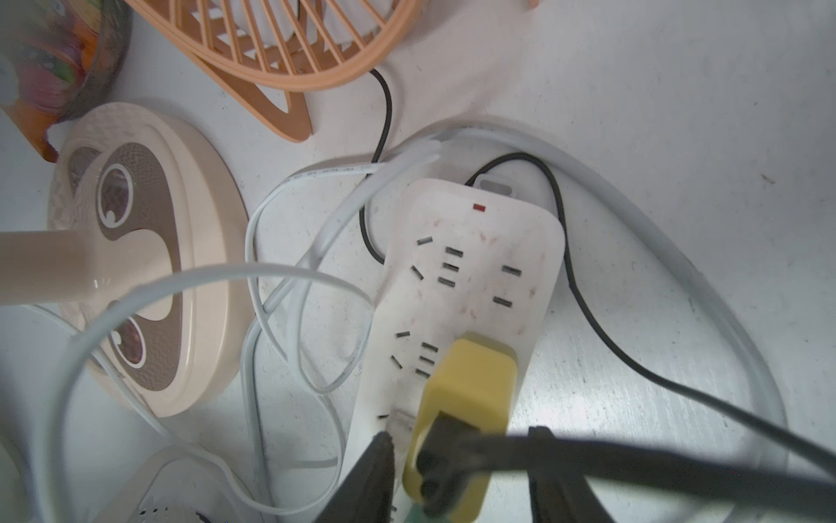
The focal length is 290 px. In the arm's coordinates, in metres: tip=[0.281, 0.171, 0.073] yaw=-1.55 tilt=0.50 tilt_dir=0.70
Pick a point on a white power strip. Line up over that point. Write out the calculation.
White power strip: at (474, 253)
Going straight down, the gripper lands at: (439, 436)
Offset right in the picture ≈ 0.003 m
Offset up in the picture ≈ 0.053 m
Picture right, in the arm's axes = (cos(yaw), sin(yaw)) = (cos(-1.55), sin(-1.55)) = (0.021, -1.000)
Picture up, in the arm's axes = (-sin(yaw), cos(yaw)) = (1.000, 0.021)
Move = offset right * picture right + offset up * picture up = 0.003 * (0.021, -1.000) + 0.053 * (1.000, 0.021) = (0.053, -0.002) m
Target = tip + move = (0.281, 0.171) + (0.053, -0.002) = (0.334, 0.169) m
Length of the move = sqrt(0.053^2 + (-0.002)^2) = 0.053 m
Lined up before the move (within 0.02 m)? 0.053 >= 0.02, so no
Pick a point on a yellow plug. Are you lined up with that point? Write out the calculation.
Yellow plug: at (474, 398)
Going straight down, the gripper lands at: (439, 436)
Offset right in the picture ≈ 0.010 m
Offset up in the picture ≈ 0.013 m
Picture right, in the arm's axes = (cos(yaw), sin(yaw)) = (cos(-1.55), sin(-1.55)) = (0.021, -1.000)
Picture up, in the arm's axes = (-sin(yaw), cos(yaw)) = (1.000, 0.021)
Move = offset right * picture right + offset up * picture up = 0.010 * (0.021, -1.000) + 0.013 * (1.000, 0.021) = (0.013, -0.010) m
Target = tip + move = (0.281, 0.171) + (0.013, -0.010) = (0.294, 0.161) m
Length of the move = sqrt(0.013^2 + (-0.010)^2) = 0.016 m
Lined up (within 0.02 m)? 0.016 < 0.02, so yes
